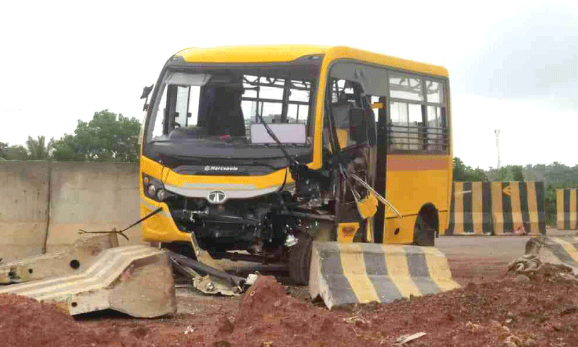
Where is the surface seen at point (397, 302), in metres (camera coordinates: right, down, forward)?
(0.98, 1.17, 9.33)

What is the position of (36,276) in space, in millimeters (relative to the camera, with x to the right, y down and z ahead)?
(-2701, 1099, 10961)

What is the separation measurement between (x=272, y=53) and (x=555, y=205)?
866 inches

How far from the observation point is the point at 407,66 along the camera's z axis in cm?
1523

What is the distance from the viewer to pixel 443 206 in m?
16.3

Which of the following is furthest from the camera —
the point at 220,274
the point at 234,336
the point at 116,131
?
the point at 116,131

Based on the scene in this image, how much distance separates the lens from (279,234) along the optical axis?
1209cm

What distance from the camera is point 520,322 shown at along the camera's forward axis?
8.08 meters

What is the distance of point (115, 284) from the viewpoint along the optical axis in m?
9.02

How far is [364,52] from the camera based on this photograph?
45.2ft

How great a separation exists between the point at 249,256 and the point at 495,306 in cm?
483

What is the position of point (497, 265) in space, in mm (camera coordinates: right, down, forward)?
(3159, 1388, 15539)

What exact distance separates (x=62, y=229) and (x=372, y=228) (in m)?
4.24

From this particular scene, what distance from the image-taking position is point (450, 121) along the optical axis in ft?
54.4

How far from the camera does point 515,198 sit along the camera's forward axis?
26.8 m

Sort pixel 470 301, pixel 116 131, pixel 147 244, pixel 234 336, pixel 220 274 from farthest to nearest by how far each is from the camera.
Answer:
1. pixel 116 131
2. pixel 147 244
3. pixel 220 274
4. pixel 470 301
5. pixel 234 336

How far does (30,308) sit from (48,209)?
712cm

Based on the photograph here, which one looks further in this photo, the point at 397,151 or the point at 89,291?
the point at 397,151

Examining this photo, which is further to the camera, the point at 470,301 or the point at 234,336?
the point at 470,301

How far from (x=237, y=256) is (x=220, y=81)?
2209mm

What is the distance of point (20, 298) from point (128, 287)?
152cm

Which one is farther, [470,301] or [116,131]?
[116,131]

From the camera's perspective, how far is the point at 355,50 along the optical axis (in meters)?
13.5
